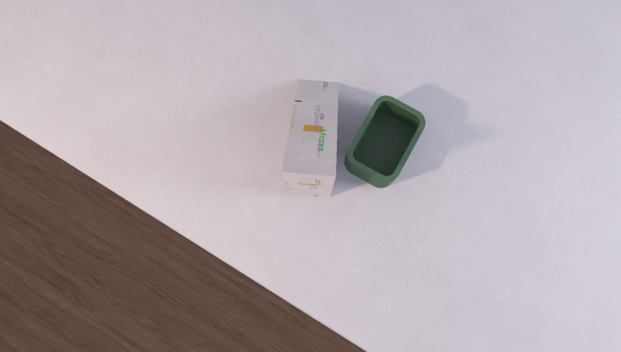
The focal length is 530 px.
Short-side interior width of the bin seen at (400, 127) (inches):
1.9in
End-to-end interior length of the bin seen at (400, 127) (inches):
2.9in
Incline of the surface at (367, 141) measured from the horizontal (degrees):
0 degrees
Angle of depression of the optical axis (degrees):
81 degrees
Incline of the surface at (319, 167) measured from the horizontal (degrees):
48 degrees
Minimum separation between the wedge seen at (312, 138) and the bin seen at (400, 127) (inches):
0.5in
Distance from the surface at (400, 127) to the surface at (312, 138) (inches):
5.8in
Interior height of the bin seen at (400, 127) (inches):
1.7in
